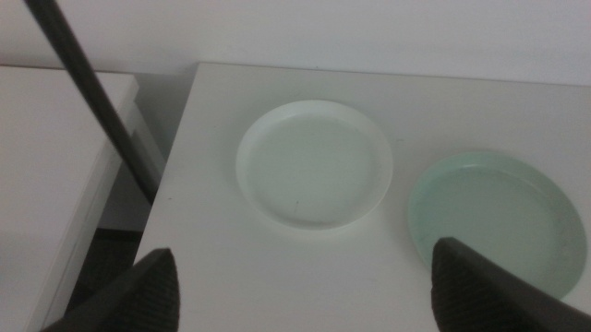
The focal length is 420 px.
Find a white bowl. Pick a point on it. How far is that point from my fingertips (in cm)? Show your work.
Where the fingertips would meet: at (309, 274), depth ~ 11.9 cm
White bowl: at (314, 165), depth ~ 52.6 cm
Ahead = object depth - fingertip depth = 52.6 - 11.9 = 40.7 cm
Right of the fingertips ~ 2.0 cm
Down from the fingertips ~ -3.2 cm
Distance = sqrt(ahead**2 + right**2 + down**2) = sqrt(40.7**2 + 2.0**2 + (-3.2)**2) = 40.9 cm
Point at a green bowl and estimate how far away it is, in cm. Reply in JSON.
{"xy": [500, 219], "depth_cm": 48.6}
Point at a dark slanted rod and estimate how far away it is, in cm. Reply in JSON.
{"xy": [92, 92], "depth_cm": 37.0}
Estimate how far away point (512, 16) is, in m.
0.508
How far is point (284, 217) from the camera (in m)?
0.486
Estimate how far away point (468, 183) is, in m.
0.515
